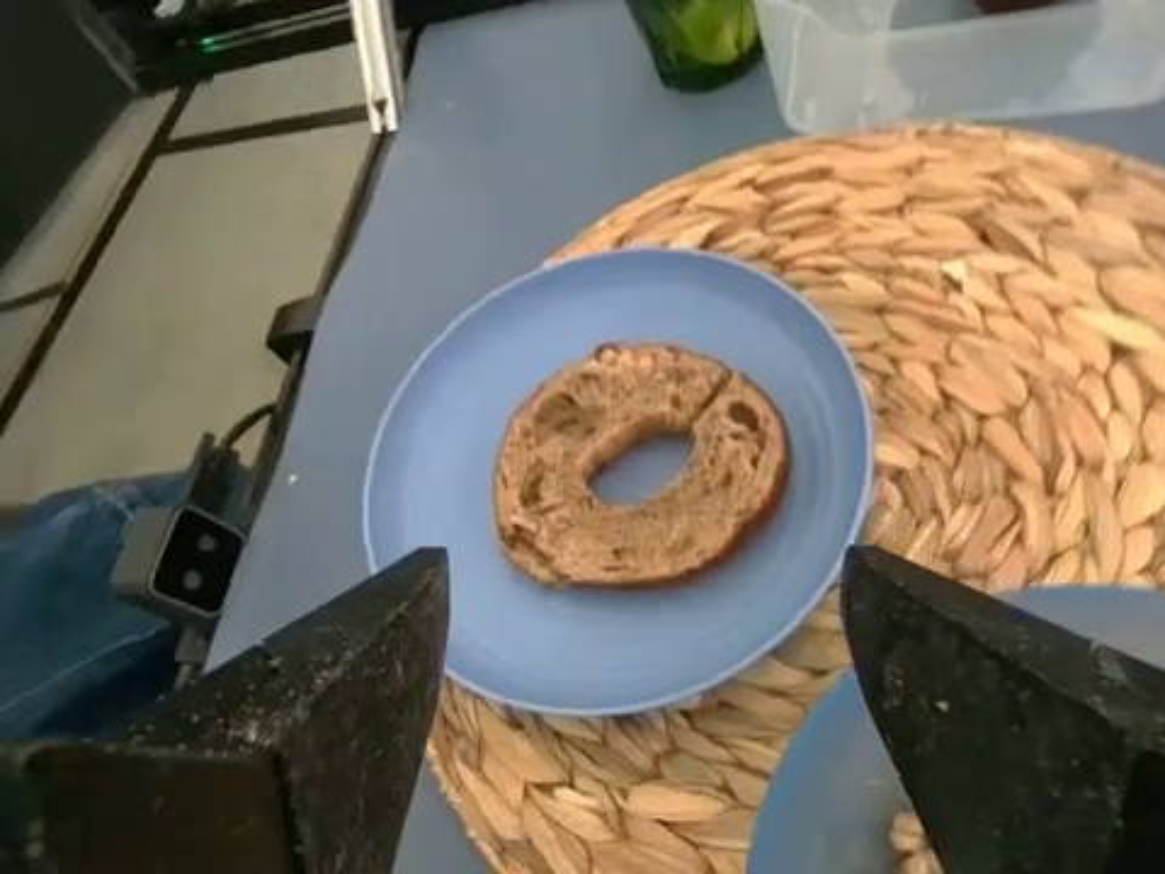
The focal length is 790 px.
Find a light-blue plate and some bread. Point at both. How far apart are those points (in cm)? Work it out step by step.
Light-blue plate: at (559, 651), depth ≈ 28.2 cm
Bread: at (641, 392), depth ≈ 30.8 cm
Gap in the image plane ≈ 10.0 cm
Depth gap = 30.8 - 28.2 = 2.6 cm
Total distance = √(gap in the image plane² + depth gap²) = √(10.0² + 2.6²) = 10.3 cm
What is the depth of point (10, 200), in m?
2.156
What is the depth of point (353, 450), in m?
0.391
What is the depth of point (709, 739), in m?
0.265
